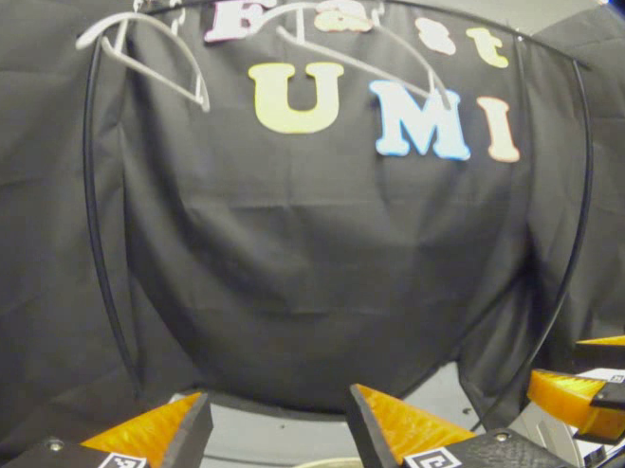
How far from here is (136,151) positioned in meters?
0.907

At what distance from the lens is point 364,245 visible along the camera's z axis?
0.933 meters

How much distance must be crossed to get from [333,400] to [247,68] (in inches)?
57.03

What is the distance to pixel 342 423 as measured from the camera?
0.970m

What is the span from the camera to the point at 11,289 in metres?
0.490

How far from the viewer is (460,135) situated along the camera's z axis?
3.084 feet

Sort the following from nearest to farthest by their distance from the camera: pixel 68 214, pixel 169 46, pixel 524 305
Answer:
1. pixel 68 214
2. pixel 169 46
3. pixel 524 305

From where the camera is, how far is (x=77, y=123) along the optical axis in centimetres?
70.1

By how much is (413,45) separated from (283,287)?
115.9cm

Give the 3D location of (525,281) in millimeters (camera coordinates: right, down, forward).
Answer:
(931, 217, 1054)

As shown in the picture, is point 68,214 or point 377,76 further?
point 377,76

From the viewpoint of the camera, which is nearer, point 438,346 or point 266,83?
point 266,83

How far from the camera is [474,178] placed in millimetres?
964

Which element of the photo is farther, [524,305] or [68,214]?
[524,305]

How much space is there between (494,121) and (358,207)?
28.06 inches

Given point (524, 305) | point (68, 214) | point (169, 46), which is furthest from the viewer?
point (524, 305)

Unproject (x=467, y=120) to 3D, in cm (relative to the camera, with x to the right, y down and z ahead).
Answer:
(58.8, -47.2, 95.1)

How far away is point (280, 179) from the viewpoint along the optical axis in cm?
93.7

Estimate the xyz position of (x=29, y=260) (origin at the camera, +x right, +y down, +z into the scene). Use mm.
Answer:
(-769, 75, 560)

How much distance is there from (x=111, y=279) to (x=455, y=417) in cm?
146.9

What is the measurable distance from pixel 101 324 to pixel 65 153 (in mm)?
644

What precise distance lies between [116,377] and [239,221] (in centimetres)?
75.8

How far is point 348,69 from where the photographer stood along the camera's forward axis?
0.942 m
